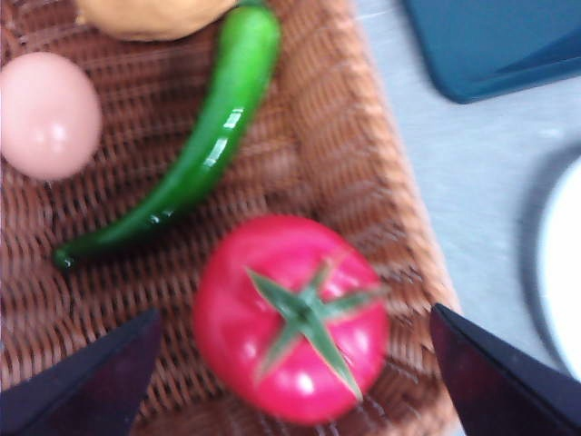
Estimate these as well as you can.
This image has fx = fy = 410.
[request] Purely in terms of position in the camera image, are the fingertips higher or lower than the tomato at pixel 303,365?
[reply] The fingertips are higher in the camera image.
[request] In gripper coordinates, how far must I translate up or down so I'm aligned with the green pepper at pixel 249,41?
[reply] You'd move 81 mm up.
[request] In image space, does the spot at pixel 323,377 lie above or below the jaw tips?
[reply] In the frame, the spot at pixel 323,377 is below the jaw tips.
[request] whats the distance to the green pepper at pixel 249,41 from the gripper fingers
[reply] Close to 147 mm.
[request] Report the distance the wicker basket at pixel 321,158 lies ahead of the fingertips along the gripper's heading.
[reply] About 110 mm, forward only.
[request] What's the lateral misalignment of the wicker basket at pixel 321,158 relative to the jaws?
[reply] 12 mm to the right or so.
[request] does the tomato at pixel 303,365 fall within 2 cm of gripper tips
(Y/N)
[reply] N.
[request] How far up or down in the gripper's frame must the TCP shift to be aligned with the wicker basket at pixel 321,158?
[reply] Move 24 mm up.
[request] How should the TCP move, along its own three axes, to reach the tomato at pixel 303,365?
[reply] Move the gripper 1 mm to the right, 32 mm down and 17 mm forward.
